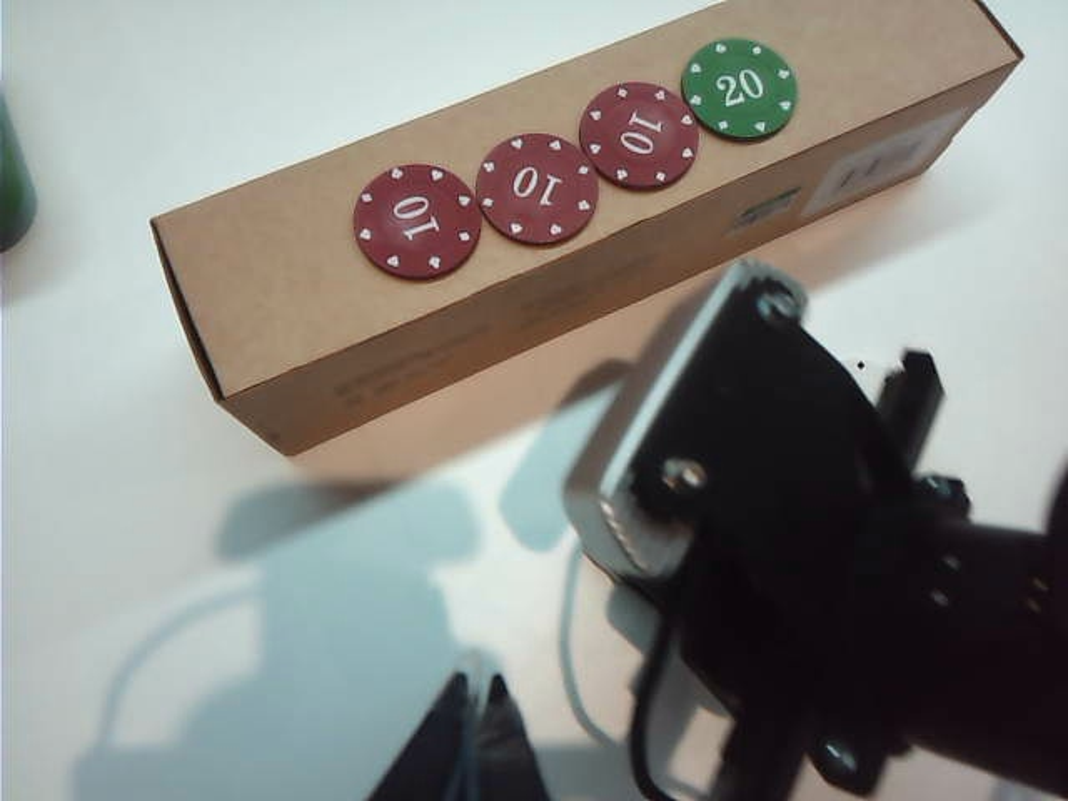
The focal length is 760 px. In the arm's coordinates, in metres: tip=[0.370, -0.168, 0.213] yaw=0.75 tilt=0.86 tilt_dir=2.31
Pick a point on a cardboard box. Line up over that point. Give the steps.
Cardboard box: pixel (312, 342)
Spot straight below the gripper: (513, 692)
Error right in the image ≈ -0.060 m
Error up in the image ≈ 0.096 m
Image right, in the arm's axes = (cos(yaw), sin(yaw)) = (cos(0.75), sin(0.75)) = (0.732, 0.682)
Image up, in the arm's axes = (-sin(yaw), cos(yaw)) = (-0.682, 0.732)
Move = error right × image right + error up × image up = -0.060 × (0.732, 0.682) + 0.096 × (-0.682, 0.732) = (-0.109, 0.029) m
Goal = tip + move = (0.370, -0.168) + (-0.109, 0.029) = (0.261, -0.139) m
Length of the move = √((-0.109)² + 0.029²) = 0.113 m
Lined up already (within 0.02 m)? 0.113 ≥ 0.02, so no
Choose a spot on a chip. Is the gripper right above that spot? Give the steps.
Chip: pixel (418, 221)
Spot straight below the gripper: (513, 692)
Error right in the image ≈ -0.032 m
Error up in the image ≈ 0.135 m
Image right, in the arm's axes = (cos(yaw), sin(yaw)) = (cos(0.75), sin(0.75)) = (0.732, 0.682)
Image up, in the arm's axes = (-sin(yaw), cos(yaw)) = (-0.682, 0.732)
Move = error right × image right + error up × image up = -0.032 × (0.732, 0.682) + 0.135 × (-0.682, 0.732) = (-0.115, 0.077) m
Goal = tip + move = (0.370, -0.168) + (-0.115, 0.077) = (0.255, -0.091) m
Length of the move = √((-0.115)² + 0.077²) = 0.138 m
Lined up (within 0.02 m)? 0.138 ≥ 0.02, so no
